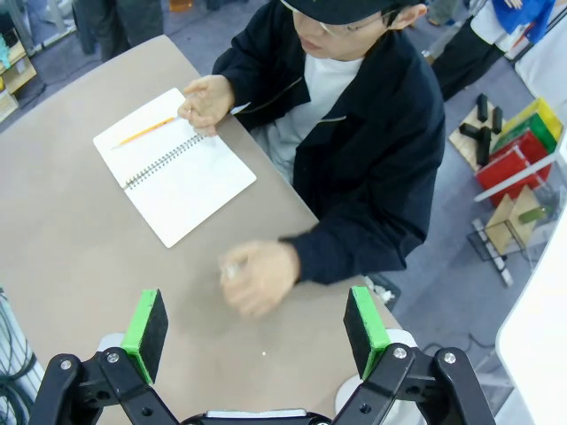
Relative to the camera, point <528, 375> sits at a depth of 61 centimeters.
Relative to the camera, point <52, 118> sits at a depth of 56 centimeters.
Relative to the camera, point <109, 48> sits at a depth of 133 centimeters.
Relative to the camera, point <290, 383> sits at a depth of 51 centimeters.
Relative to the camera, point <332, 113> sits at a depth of 56 centimeters.
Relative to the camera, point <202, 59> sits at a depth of 170 centimeters.
